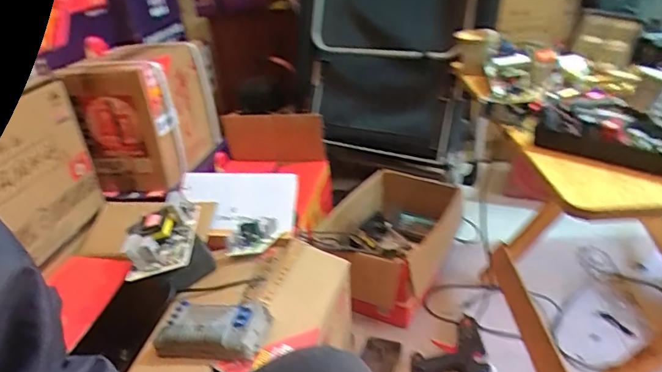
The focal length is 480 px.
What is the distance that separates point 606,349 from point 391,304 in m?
0.466

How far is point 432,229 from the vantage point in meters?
1.299

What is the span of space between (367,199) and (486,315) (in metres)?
0.444

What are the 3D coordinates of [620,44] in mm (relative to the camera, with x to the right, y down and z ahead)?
(491, -240, 813)

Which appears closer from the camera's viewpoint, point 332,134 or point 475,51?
point 475,51

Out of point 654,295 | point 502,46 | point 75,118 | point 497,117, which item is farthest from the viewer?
point 654,295

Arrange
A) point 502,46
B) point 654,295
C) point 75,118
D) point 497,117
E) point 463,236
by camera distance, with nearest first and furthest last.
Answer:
point 497,117 < point 502,46 < point 75,118 < point 654,295 < point 463,236

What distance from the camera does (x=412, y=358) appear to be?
102.2 centimetres

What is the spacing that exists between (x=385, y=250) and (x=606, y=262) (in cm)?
59.9

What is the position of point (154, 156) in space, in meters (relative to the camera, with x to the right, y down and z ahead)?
(-0.389, -0.066, 1.052)

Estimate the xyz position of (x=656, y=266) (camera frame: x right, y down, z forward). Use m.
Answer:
(0.834, 0.207, 1.218)

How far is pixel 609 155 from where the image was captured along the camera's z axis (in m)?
0.588

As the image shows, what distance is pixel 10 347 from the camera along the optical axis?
0.259 m

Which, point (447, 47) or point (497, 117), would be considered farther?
point (447, 47)

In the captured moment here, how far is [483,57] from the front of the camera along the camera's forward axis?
0.912 m

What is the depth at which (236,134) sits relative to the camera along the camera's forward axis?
1265 millimetres

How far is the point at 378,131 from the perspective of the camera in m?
1.352

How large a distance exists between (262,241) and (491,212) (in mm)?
872

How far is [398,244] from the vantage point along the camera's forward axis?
1287 millimetres

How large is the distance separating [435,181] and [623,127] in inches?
31.07

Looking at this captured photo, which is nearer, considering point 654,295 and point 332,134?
point 654,295

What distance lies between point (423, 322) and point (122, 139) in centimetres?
78.8

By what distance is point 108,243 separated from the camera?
1030 millimetres
